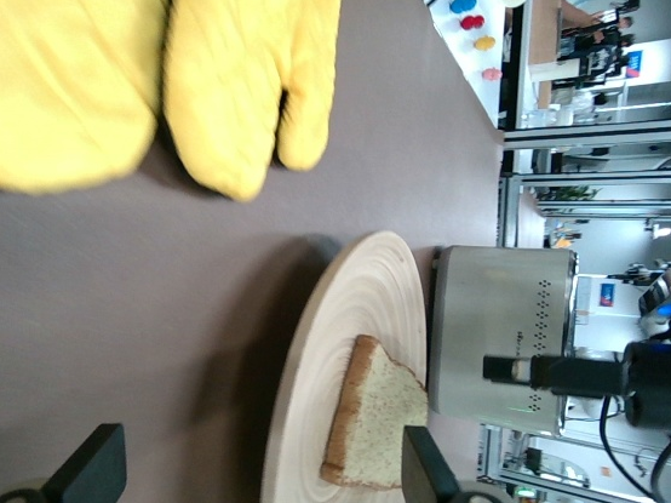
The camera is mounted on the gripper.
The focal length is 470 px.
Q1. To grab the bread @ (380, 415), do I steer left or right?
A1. right

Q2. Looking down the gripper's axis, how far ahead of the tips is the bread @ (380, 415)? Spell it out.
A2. twenty-one centimetres

